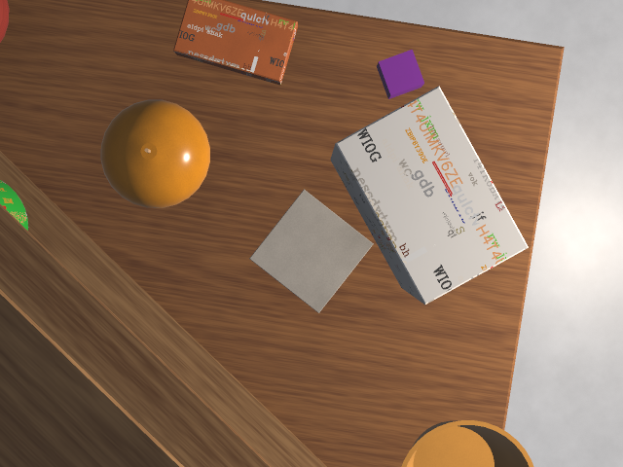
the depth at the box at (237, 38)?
About 0.790m
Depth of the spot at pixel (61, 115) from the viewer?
About 0.814m
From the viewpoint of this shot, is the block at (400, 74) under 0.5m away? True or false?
False
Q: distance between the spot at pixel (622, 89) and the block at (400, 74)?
About 0.853m
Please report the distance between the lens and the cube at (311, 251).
About 0.757m
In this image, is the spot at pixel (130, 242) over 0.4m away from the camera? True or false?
True
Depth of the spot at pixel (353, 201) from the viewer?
About 0.810m
